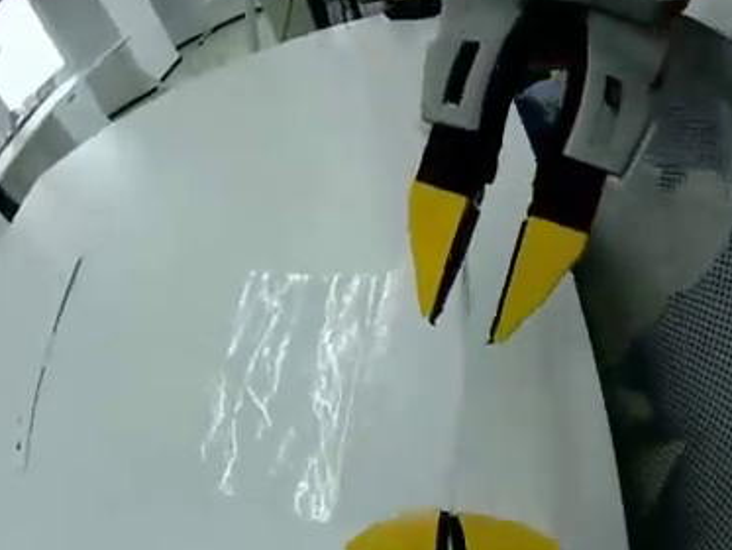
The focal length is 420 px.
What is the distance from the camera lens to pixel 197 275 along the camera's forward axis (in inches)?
14.56

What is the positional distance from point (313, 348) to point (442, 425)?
0.345 ft

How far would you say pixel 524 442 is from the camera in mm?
204

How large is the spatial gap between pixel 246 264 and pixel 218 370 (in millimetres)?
97

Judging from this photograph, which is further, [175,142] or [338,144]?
[175,142]

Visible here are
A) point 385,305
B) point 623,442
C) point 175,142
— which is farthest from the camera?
point 175,142

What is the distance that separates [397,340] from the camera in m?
0.266

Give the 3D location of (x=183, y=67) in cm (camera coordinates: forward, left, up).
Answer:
(342.2, 185.4, 201.4)

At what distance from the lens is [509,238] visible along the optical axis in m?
0.285

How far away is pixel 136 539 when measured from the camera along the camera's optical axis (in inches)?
9.45

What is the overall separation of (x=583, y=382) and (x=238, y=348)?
0.243 metres

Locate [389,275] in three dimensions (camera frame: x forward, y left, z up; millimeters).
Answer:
(298, -17, -1)

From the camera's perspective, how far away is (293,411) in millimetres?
261

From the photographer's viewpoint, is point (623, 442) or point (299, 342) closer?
point (623, 442)

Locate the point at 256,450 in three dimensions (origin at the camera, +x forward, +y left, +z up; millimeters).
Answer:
(253, 77, -113)

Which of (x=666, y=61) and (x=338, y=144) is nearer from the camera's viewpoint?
(x=666, y=61)

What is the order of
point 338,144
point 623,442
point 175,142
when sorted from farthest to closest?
point 175,142, point 338,144, point 623,442

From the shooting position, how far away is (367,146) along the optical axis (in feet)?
1.305

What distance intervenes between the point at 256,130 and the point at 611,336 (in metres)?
0.456

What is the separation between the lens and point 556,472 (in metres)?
0.189

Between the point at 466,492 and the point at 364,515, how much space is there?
6.0 centimetres

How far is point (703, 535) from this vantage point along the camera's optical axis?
0.127m

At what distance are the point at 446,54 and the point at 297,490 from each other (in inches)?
9.49
